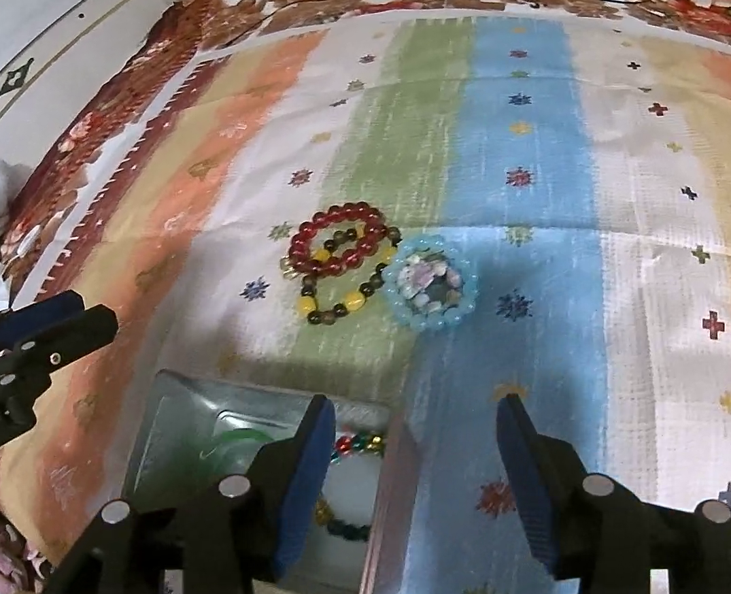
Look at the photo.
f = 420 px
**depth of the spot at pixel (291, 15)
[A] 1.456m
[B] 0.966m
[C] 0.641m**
C

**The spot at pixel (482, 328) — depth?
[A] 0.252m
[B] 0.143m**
A

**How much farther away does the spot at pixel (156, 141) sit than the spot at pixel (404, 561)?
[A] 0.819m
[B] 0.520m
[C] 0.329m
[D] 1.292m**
C

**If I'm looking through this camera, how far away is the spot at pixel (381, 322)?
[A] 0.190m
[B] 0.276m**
B

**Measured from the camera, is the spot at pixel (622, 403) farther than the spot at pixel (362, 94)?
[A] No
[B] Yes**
A

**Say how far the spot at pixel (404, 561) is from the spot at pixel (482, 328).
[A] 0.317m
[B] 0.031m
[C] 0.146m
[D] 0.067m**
C

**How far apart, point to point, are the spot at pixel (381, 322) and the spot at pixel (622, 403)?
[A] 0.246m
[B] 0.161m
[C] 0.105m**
B

